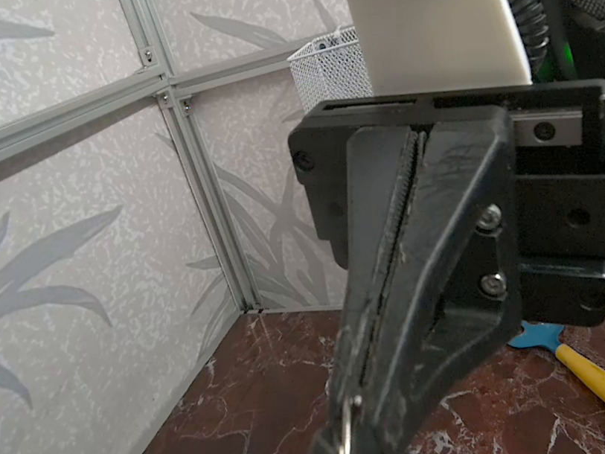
Input: Tell me the distance from the viewpoint to the point at column 40, row 442. No need to be exact.
Output: Around 0.61 metres
Input: Which one is deeper in the image, the point at column 293, row 350 or the point at column 84, row 109?
Output: The point at column 293, row 350
Input: Compare the depth of the point at column 15, row 307 and the point at column 591, row 268. Which is farther?
Output: The point at column 15, row 307
